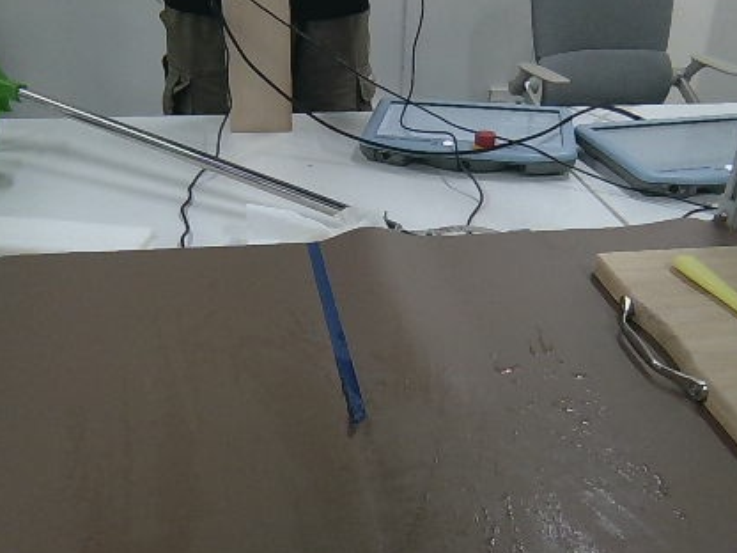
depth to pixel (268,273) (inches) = 25.1
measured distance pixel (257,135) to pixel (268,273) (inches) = 25.4
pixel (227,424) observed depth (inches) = 18.6
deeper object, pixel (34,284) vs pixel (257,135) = pixel (257,135)
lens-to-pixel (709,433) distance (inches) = 18.8
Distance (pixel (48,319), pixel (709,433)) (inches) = 17.1
